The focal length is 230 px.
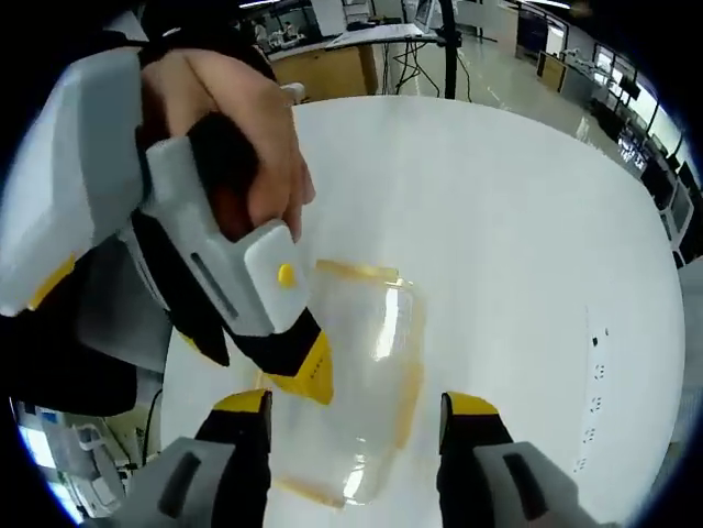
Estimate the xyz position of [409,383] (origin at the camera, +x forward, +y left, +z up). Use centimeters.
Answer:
(20.0, -5.2, -9.5)

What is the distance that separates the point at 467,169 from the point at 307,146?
27.1 centimetres

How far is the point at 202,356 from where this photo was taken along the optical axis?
9.61 inches

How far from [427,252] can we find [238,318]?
218 mm

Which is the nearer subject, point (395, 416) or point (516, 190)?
point (395, 416)

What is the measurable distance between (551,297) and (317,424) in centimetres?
29.6

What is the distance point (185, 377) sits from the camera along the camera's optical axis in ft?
0.777

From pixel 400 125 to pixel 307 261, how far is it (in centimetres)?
30.1

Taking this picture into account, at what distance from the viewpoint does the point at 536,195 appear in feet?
0.815

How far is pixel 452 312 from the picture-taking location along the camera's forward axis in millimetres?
217

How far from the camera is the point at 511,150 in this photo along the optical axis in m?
0.287

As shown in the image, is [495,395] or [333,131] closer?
[495,395]

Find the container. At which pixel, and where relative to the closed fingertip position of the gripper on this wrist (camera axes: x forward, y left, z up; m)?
(361,385), offset (0.080, 0.003, -0.043)

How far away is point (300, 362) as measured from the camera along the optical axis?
0.281 ft

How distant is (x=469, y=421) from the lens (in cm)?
6.7

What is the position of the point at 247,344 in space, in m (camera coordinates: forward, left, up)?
(0.079, 0.040, -0.023)

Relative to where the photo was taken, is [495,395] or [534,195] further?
[534,195]

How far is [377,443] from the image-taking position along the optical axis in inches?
7.20
